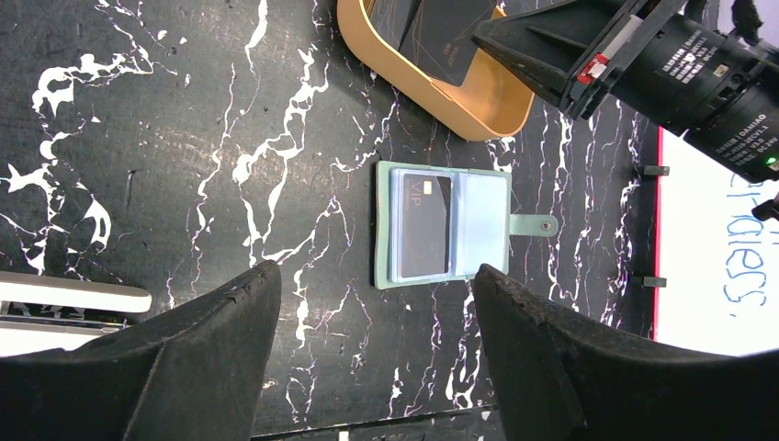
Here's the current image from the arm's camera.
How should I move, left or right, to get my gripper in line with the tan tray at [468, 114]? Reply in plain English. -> From the hand's current position, the tan tray is to the right.
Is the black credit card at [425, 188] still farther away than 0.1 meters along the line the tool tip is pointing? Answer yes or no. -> yes
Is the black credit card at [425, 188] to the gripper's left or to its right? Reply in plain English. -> Measured against the claw, the black credit card at [425, 188] lies right.
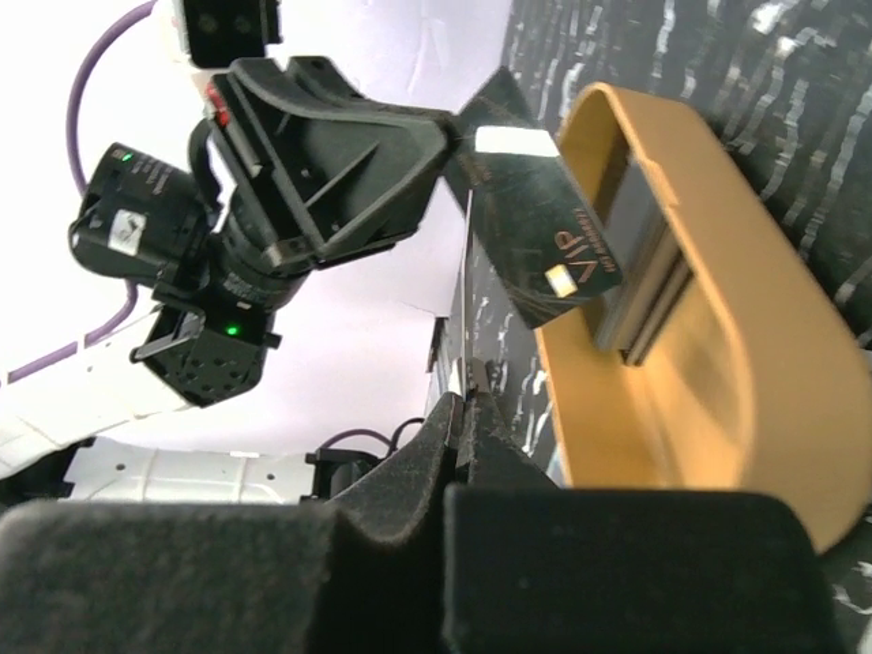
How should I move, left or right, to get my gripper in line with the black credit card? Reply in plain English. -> From the hand's current position, the black credit card is to the right.
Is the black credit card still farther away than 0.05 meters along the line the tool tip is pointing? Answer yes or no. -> yes
